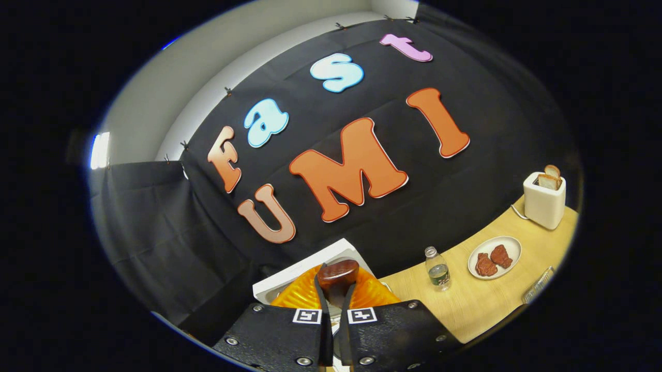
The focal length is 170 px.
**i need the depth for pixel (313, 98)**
21.0 inches

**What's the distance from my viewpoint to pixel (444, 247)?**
21.0 inches

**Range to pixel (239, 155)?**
25.8 inches

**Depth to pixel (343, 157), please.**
22.0 inches

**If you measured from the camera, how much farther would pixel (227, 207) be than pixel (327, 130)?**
6.3 inches

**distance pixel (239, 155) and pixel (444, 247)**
39.5 inches

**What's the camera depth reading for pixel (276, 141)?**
23.7 inches

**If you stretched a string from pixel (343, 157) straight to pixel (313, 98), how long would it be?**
11.4 inches

